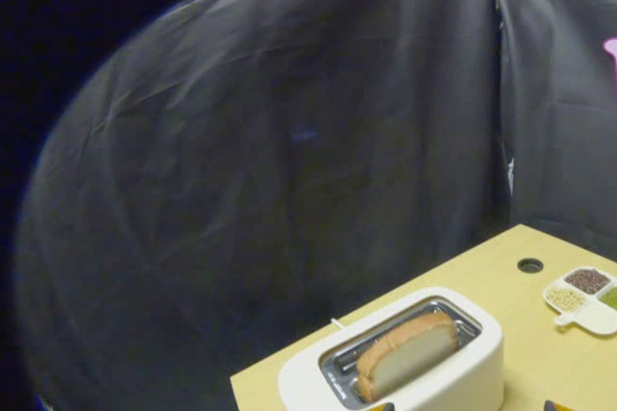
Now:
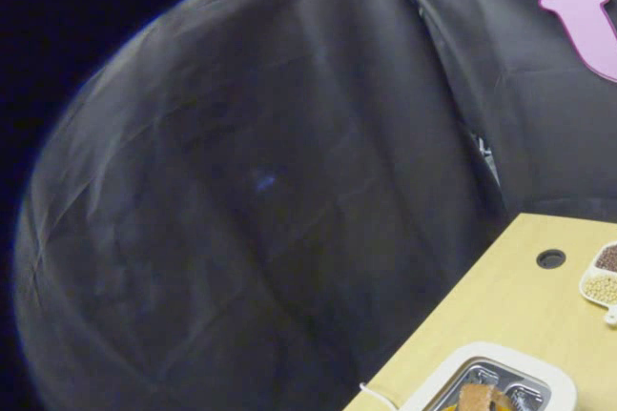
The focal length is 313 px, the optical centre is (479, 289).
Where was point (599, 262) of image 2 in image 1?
[568, 278]
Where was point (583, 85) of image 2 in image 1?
[612, 126]
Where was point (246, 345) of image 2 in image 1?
[244, 261]
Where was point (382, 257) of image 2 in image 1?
[389, 225]
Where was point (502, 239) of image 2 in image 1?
[495, 240]
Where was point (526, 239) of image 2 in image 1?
[516, 245]
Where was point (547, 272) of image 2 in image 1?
[522, 274]
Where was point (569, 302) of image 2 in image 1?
[531, 301]
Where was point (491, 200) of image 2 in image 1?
[500, 205]
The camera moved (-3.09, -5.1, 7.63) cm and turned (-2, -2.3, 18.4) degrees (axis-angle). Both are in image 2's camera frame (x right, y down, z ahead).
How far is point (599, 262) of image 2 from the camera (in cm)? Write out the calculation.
Match in image 1: (568, 278)
Lens distortion: too large to triangulate
Depth by eye ≈ 48.8 cm
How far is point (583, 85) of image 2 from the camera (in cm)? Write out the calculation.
Match in image 1: (612, 126)
Lens distortion: too large to triangulate
Depth by eye ≈ 46.8 cm
